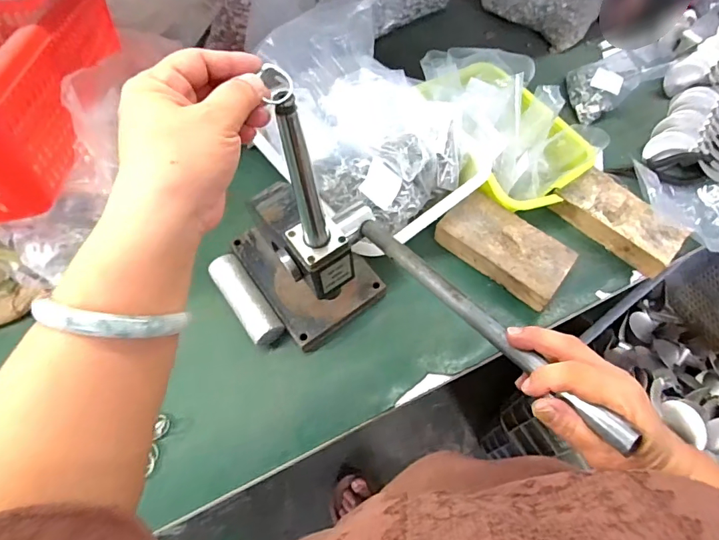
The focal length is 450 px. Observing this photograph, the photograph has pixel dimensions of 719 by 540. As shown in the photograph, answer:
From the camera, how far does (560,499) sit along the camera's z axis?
0.245 meters

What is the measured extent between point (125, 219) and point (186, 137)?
4.8cm

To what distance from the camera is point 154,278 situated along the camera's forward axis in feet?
0.778

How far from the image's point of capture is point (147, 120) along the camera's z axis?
0.234 meters

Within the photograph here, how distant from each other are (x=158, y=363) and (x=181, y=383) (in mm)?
351

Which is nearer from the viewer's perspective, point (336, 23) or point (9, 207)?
point (9, 207)

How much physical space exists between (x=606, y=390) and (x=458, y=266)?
34.5cm

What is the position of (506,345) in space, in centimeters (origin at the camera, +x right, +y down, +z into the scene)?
(11.8, 5.8, 35.4)

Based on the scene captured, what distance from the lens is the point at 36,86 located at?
19.03 inches

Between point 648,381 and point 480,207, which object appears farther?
point 648,381

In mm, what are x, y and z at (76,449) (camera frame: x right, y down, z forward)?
(-126, 79, 234)

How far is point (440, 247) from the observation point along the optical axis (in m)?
0.637

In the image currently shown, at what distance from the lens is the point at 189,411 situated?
1.886 feet

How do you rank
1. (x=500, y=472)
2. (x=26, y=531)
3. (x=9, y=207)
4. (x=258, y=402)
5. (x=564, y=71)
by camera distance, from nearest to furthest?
(x=26, y=531)
(x=500, y=472)
(x=9, y=207)
(x=258, y=402)
(x=564, y=71)

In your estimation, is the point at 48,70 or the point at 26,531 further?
the point at 48,70

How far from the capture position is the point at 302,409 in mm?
571

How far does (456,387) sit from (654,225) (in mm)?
783

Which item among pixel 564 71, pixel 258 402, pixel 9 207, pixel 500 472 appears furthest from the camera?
pixel 564 71

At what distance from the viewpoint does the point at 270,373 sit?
0.590 metres

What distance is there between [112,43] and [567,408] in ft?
2.467

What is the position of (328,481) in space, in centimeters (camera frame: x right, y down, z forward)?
(-6.6, 52.8, 123.5)

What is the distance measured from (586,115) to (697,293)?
0.535 meters

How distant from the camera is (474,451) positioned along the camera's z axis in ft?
4.061
